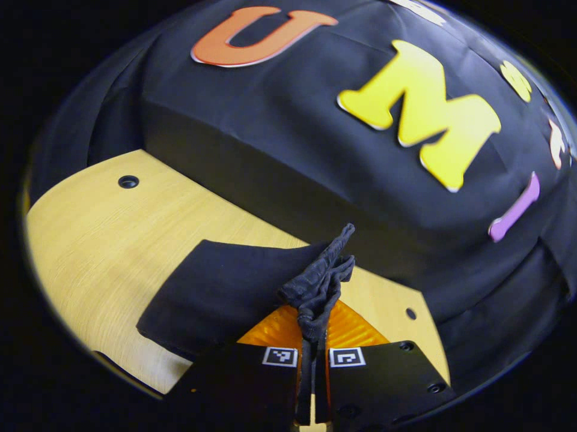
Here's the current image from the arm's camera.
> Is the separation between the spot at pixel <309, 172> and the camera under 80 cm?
yes
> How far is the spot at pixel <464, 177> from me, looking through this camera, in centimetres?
around 29.8 cm
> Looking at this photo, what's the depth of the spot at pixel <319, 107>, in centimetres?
around 30.2 cm
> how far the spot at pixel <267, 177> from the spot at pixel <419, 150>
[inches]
around 12.7 in
